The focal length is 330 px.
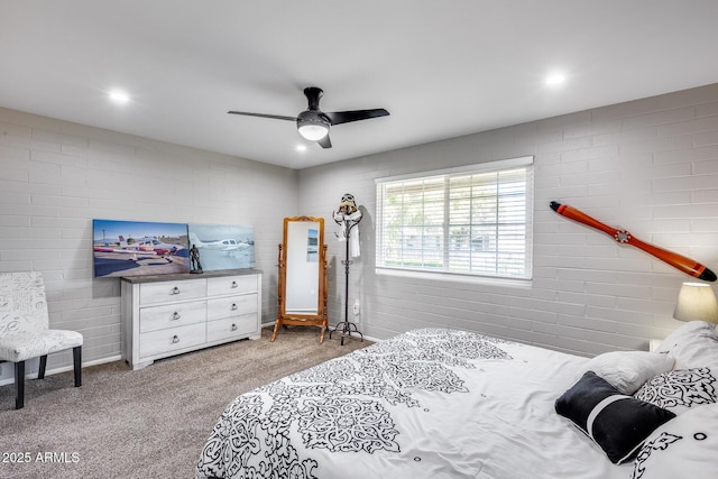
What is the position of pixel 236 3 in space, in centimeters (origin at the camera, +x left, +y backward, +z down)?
(63, -167, -120)

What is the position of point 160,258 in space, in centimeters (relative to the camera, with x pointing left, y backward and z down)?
(240, -398, 23)

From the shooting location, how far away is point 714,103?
2430 mm

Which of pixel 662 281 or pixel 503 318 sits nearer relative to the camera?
pixel 662 281

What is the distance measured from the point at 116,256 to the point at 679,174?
5.35 metres

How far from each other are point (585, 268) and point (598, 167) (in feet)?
2.94

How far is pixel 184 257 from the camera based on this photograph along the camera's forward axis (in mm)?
4176

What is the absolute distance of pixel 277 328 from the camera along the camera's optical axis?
4.43 meters

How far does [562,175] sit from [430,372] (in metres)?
2.32

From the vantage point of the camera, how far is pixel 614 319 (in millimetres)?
2801

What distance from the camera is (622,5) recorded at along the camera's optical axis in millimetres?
1649

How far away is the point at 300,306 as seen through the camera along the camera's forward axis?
15.2 feet

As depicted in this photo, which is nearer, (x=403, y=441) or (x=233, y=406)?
(x=403, y=441)

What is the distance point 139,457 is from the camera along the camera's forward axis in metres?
2.07

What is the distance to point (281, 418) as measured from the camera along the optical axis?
1.41 m

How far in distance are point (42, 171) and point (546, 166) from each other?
494 cm

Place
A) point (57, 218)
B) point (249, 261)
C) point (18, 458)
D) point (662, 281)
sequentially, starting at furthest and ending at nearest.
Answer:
point (249, 261), point (57, 218), point (662, 281), point (18, 458)

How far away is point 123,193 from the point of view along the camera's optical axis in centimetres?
377

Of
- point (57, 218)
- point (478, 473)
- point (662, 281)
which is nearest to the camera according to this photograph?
point (478, 473)

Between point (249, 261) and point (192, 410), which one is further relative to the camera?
point (249, 261)

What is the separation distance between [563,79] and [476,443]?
2.50 meters

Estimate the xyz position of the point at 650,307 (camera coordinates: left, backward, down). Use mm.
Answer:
(-2352, -2650, 553)

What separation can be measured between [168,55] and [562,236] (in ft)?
11.4
